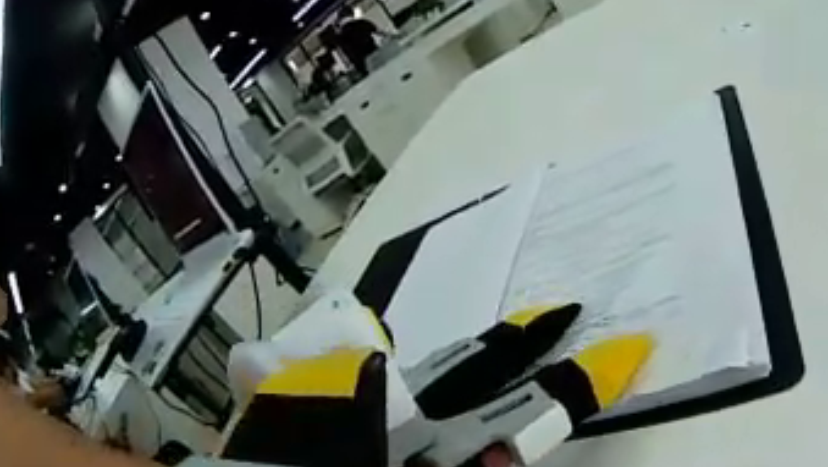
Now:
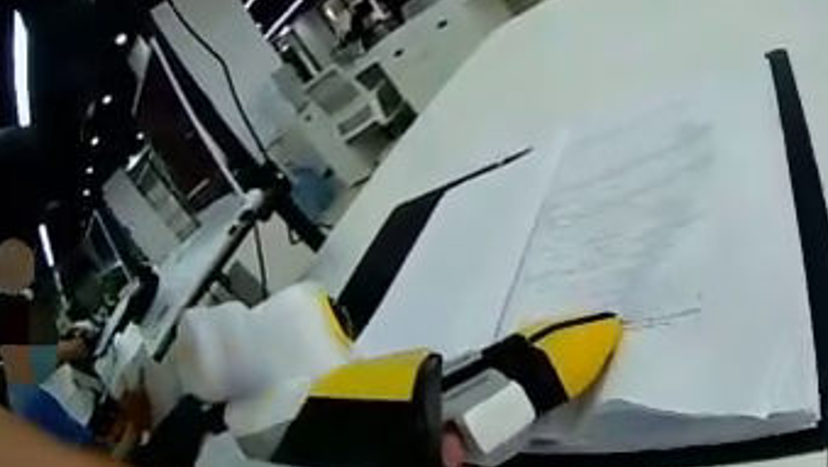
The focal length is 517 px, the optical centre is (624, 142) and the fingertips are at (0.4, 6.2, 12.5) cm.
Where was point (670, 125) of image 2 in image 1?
[633, 162]
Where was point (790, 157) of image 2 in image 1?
[739, 182]
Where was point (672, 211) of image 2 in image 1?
[641, 232]
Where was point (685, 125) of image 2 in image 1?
[647, 159]
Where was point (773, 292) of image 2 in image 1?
[729, 294]
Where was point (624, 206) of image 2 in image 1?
[599, 227]
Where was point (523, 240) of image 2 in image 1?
[510, 262]
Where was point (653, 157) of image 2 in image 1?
[622, 186]
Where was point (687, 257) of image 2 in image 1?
[656, 267]
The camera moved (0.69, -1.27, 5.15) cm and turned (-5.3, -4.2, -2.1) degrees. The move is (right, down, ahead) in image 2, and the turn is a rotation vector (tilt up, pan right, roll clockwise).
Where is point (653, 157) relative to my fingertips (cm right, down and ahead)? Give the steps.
In image 1: (622, 186)
Lens distortion: small
Corrected for the turn = (622, 186) rotated by (5.3, 4.2, 2.1) degrees = (659, 139)
Disparity in y = 139 - 157 = -18 px
Pixels from centre = 139 - 142 = -3 px
Depth = (focal length * move down - pixels from centre * move ahead) / disparity = (517 * (-1.27) - (-3) * 5.15) / (-18) = (-656.59 - (-15.45)) / (-18) = -641.14 / (-18) = 35.6 cm
Right of the camera = (x - centre x) * depth / focal length = (653 - 624) * 35.6 / 517 = 2.0 cm
Down from the camera = (y - centre y) * depth / focal length = (157 - 142) * 35.6 / 517 = 1.0 cm
Offset = (right, down, depth) - fingertips = (2.0, 1.0, 35.6) - (0.4, 6.2, 12.5) = (1.6, -5.2, 23.1) cm
Between the fingers? no
